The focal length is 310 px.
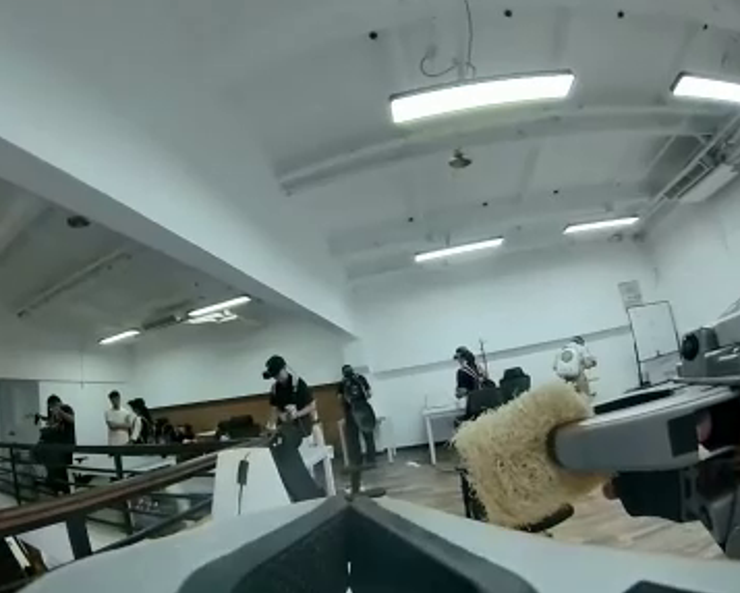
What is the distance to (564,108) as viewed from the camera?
2.692m

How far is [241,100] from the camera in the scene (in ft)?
7.575

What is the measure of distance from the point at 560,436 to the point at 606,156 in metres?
4.997

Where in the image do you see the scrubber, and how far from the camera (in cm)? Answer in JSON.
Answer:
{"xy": [525, 450], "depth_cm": 15.4}

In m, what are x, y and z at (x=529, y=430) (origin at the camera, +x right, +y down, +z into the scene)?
(0.091, 0.073, 0.157)

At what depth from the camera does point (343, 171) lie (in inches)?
123.98

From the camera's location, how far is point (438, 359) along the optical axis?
17.148 feet

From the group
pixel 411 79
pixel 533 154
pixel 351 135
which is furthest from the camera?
pixel 533 154

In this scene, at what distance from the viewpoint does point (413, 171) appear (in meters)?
3.560

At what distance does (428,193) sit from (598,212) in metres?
2.918

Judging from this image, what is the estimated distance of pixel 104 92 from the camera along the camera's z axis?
1054mm

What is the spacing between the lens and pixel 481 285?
5423 millimetres

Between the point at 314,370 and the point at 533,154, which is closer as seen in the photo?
the point at 533,154

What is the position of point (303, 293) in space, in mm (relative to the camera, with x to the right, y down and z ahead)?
(-684, -40, 3206)

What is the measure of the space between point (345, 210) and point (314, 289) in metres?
1.166

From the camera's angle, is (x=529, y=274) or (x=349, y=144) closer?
(x=349, y=144)

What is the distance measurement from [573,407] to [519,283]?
18.941 feet

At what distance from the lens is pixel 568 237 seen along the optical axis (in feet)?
16.961
